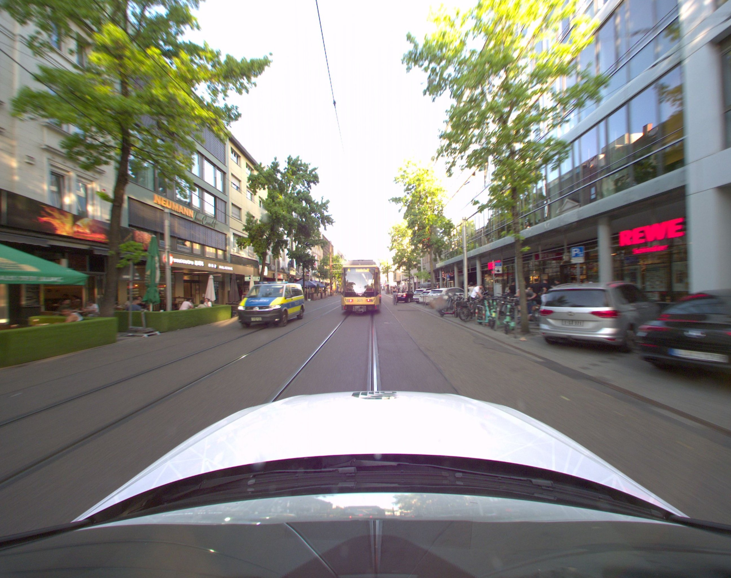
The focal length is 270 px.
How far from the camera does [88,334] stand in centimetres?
819

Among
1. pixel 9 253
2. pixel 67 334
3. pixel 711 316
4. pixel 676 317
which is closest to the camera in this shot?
pixel 711 316

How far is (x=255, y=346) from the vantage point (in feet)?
25.6

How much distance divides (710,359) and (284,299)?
12028 mm

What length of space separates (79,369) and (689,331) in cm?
1135

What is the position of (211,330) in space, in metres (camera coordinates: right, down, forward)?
(-6.68, 1.78, 11.47)

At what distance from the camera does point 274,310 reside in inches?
454

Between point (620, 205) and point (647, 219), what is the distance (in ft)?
9.13

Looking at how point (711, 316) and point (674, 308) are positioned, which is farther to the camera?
point (674, 308)

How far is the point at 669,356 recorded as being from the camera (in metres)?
4.36

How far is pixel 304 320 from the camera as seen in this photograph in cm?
1428

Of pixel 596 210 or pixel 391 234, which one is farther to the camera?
pixel 391 234

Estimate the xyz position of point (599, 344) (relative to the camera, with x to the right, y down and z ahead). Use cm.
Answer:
(579, 141, 691)

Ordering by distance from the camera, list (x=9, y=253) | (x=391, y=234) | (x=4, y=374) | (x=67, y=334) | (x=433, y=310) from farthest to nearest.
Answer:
(x=391, y=234) → (x=433, y=310) → (x=67, y=334) → (x=9, y=253) → (x=4, y=374)

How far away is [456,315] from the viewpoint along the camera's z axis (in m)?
15.1

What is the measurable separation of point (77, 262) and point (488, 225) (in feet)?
88.7

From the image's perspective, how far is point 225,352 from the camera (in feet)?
23.2

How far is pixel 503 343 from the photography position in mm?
7969

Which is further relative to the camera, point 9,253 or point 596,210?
point 596,210

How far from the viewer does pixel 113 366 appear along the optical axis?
6.03m

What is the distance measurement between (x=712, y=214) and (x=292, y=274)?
38.1m

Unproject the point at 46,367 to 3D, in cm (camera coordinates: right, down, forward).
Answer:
(-739, 180, 625)

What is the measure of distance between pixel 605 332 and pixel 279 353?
7.60 m
